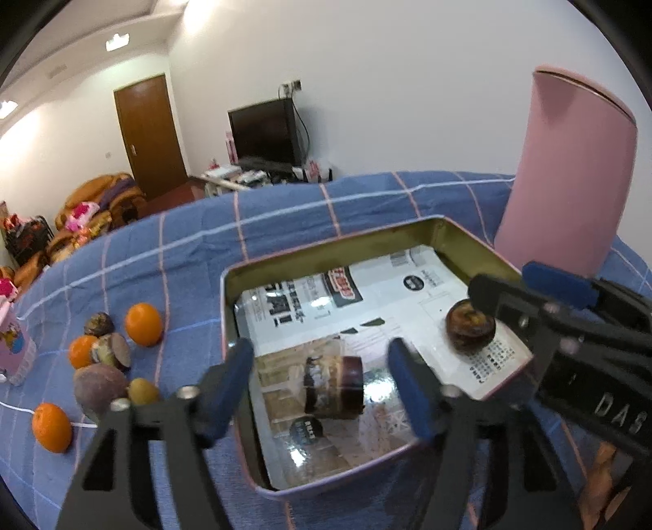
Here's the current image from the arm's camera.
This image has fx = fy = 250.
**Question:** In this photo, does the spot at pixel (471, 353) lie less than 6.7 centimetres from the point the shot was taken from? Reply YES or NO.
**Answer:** NO

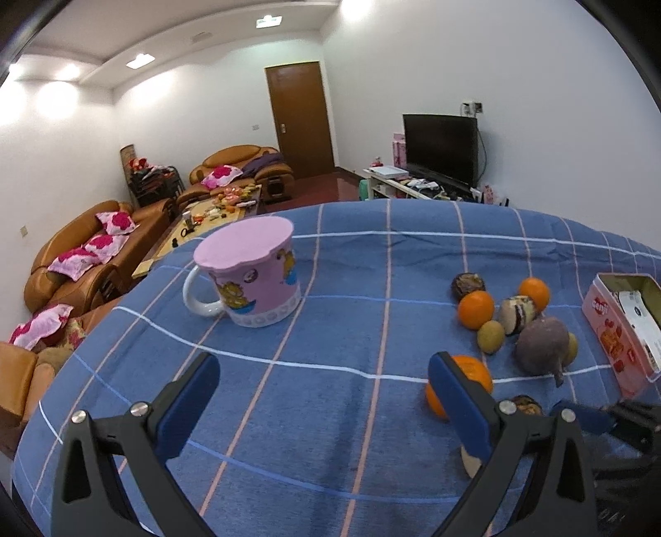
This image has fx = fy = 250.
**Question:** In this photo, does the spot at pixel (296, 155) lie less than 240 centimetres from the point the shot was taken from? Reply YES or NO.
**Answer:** NO

